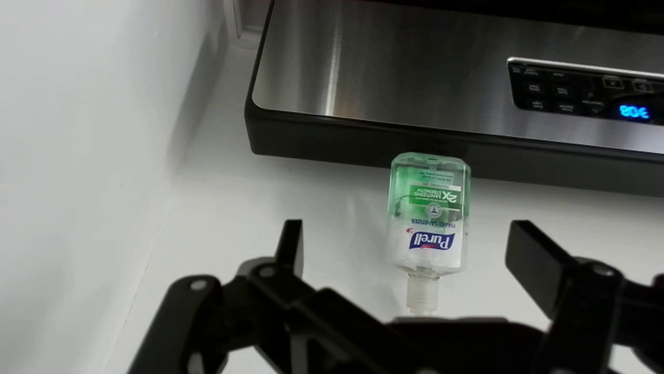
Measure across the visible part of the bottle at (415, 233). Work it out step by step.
Physical span: about 7.0 cm
Edges: (386, 232), (466, 237)
Span in pixels = sqrt((466 - 386)^2 + (237 - 232)^2) = 80 px
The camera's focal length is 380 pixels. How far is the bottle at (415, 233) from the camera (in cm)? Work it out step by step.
Distance from the camera = focal length * physical span / span in pixels = 380 * 7.0 / 80 = 33.2 cm
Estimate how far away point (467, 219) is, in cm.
34.2
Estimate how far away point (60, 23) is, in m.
0.222
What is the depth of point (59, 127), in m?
0.229
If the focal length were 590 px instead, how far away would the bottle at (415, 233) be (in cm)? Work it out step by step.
Distance from the camera = focal length * physical span / span in pixels = 590 * 7.0 / 80 = 51.6 cm
